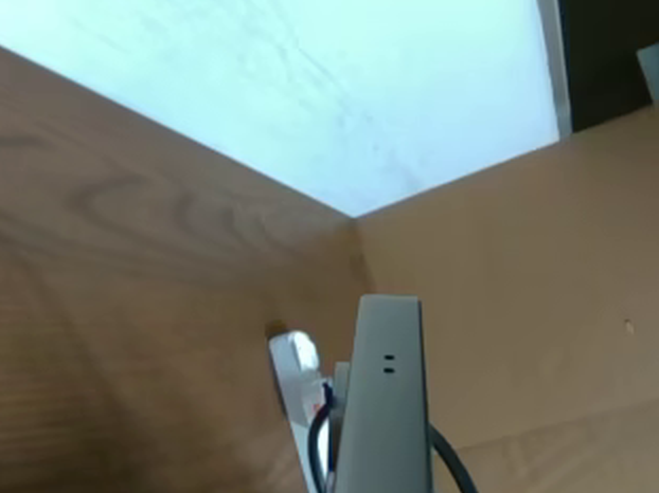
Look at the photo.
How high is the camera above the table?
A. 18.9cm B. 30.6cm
B

